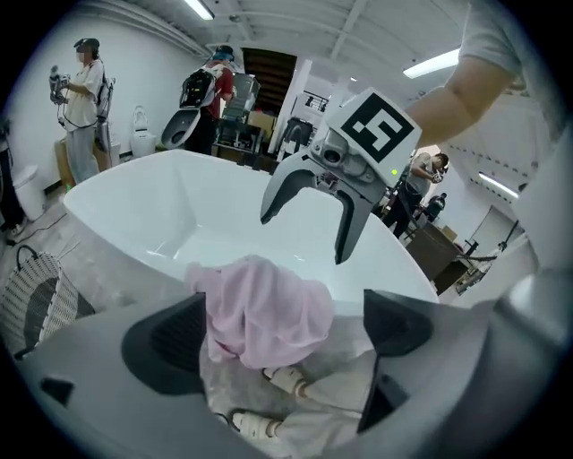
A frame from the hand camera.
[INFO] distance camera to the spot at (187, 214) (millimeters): 817
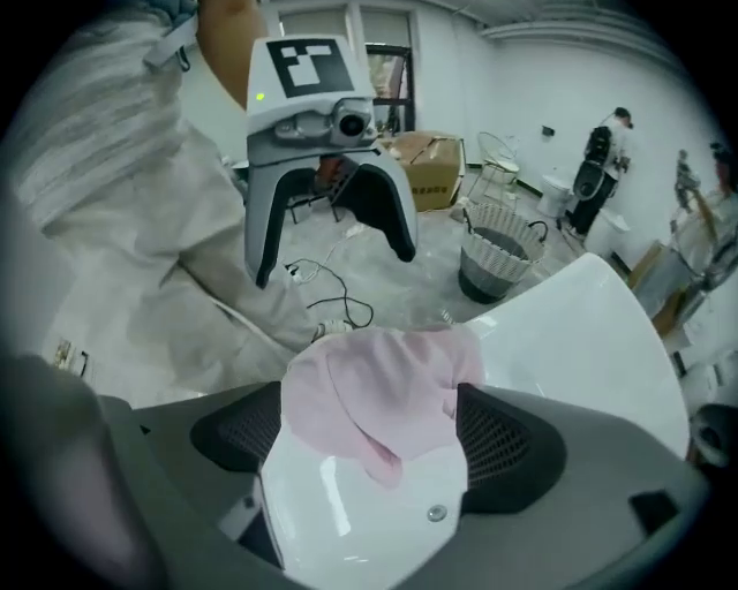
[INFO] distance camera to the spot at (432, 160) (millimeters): 1120
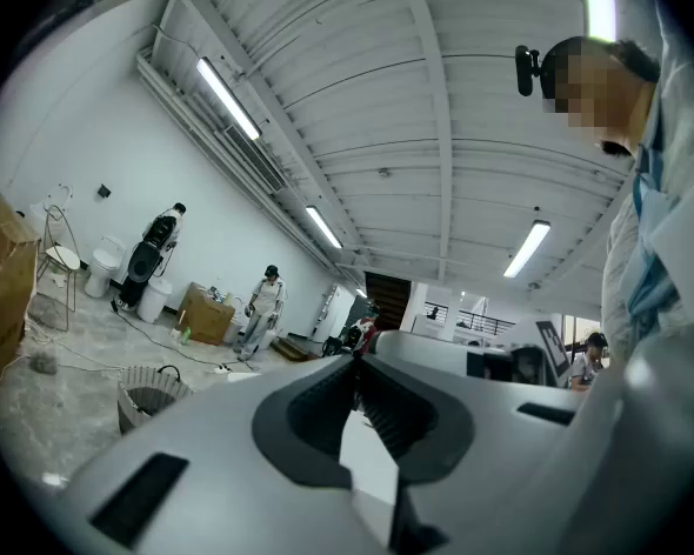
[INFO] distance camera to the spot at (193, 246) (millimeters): 2422
